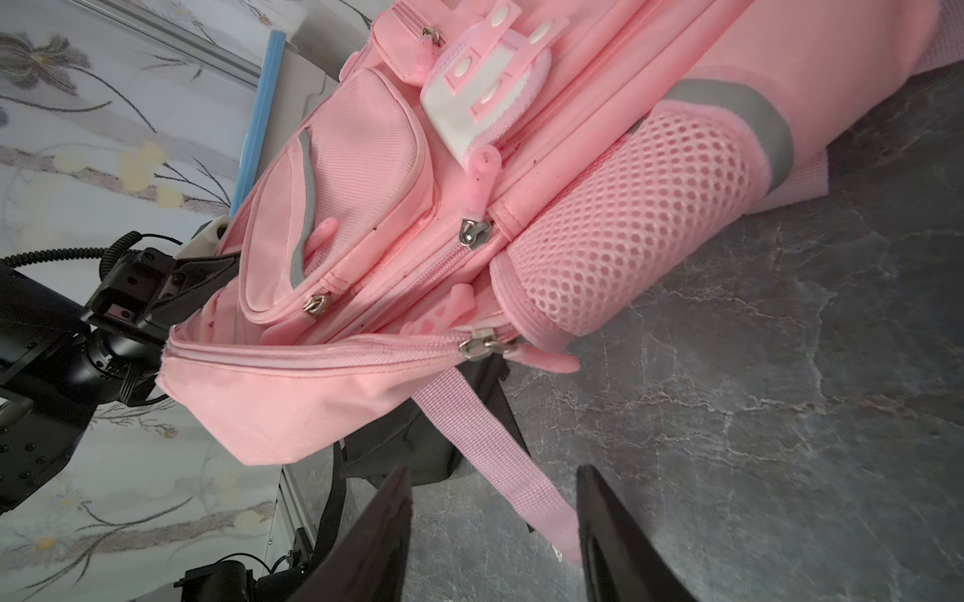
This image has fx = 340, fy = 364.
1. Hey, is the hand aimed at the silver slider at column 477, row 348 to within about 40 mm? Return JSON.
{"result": true}
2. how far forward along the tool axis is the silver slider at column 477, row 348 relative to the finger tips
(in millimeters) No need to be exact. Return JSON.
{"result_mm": 37}
